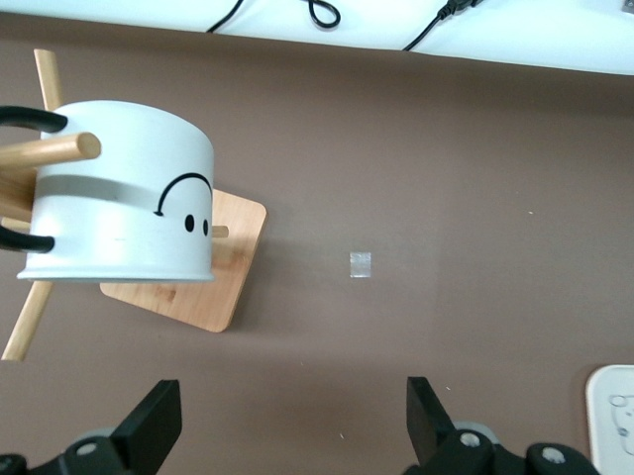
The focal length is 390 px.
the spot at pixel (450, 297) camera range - 45 cm.
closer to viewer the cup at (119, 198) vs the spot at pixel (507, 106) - The cup at (119, 198).
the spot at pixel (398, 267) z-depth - 45 cm.
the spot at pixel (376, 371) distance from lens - 44 cm.
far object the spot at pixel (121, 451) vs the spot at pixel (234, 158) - The spot at pixel (234, 158).
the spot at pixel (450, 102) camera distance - 48 cm.
